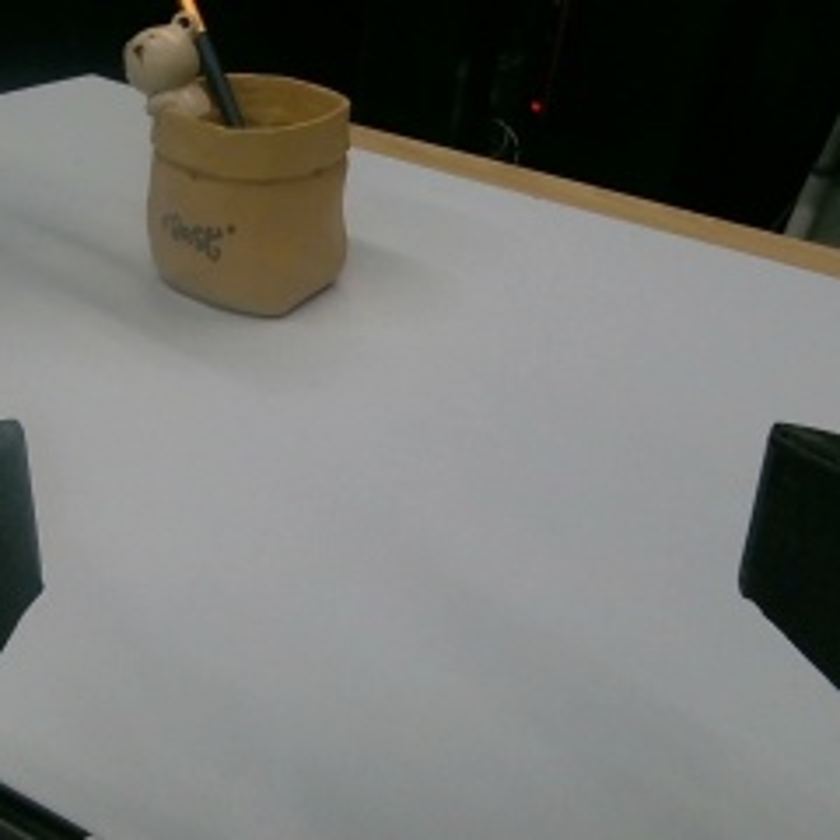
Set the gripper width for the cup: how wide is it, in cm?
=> The cup is roughly 7.7 centimetres across.
